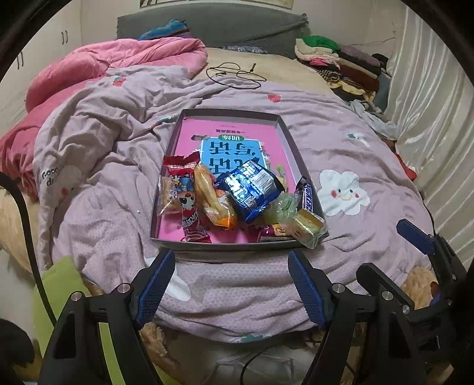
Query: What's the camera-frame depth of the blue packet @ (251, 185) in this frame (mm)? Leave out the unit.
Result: 206
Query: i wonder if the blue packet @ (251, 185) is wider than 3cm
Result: Yes.
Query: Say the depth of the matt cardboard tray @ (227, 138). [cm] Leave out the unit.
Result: 35.1
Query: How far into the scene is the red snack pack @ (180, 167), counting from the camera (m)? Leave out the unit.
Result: 0.176
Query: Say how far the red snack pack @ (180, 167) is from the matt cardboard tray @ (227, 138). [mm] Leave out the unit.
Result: 203
